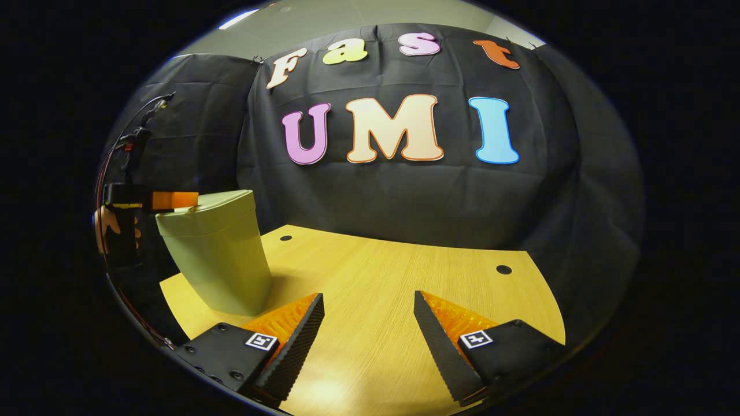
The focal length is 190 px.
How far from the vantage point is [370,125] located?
59.9 centimetres

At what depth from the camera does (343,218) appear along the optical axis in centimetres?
76.9

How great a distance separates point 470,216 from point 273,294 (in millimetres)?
643

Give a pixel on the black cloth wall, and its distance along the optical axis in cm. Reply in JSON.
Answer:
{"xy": [404, 196], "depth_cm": 64.0}

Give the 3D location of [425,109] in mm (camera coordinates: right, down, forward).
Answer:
(205, -451, 509)

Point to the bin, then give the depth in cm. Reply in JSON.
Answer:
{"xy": [217, 254], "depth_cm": 24.0}

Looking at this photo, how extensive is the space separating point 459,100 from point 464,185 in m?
0.34

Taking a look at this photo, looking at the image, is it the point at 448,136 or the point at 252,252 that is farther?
the point at 448,136

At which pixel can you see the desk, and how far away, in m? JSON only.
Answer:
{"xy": [381, 289], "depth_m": 0.415}

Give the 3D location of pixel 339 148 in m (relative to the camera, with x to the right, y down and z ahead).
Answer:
(-0.102, -0.345, 0.676)

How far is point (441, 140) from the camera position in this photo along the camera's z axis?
1.729ft

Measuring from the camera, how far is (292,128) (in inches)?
28.41

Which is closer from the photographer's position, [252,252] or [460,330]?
[460,330]

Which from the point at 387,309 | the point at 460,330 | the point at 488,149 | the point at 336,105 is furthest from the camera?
the point at 336,105

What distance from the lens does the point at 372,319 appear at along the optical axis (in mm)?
321

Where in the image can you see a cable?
(113, 147)

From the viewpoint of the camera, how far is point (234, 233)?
0.28m

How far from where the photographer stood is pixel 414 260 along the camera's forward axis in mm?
538

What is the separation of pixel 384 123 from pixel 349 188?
30.7cm

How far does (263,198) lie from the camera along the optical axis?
0.92 m

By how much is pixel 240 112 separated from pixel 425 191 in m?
1.20
